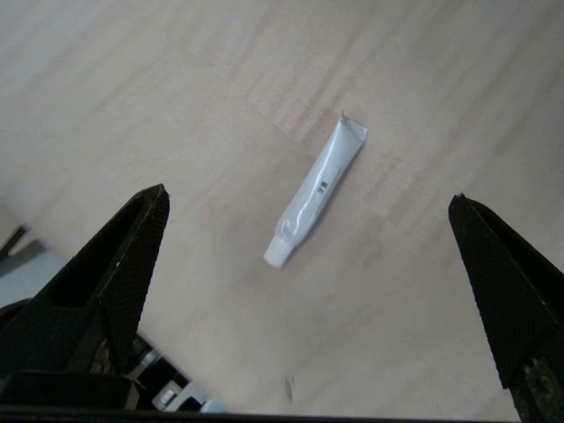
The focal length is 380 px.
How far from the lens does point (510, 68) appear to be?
6.45 inches

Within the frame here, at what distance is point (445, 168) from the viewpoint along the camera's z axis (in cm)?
16.8

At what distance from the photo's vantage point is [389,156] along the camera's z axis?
17.0 cm

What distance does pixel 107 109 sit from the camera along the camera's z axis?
17.1 centimetres

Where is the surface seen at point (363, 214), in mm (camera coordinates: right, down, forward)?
(37, 1, 171)

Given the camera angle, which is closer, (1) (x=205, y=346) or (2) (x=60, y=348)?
(2) (x=60, y=348)

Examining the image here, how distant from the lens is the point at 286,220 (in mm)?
162

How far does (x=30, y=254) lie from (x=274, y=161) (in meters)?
0.12

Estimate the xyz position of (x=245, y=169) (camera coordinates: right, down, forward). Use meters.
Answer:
(-0.017, -0.019, 0.174)

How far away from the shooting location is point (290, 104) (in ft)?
0.56

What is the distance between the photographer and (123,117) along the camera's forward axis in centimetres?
17.2

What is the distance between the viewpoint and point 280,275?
0.573 feet

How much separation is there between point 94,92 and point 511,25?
186 mm

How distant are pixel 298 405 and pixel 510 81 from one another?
0.17m

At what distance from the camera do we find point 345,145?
6.34 inches

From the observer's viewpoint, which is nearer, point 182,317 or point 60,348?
point 60,348

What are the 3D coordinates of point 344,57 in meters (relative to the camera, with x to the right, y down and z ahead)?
(0.028, -0.069, 0.169)

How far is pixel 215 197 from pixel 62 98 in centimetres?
8.4

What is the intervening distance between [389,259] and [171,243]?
0.10m

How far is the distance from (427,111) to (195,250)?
12.2cm
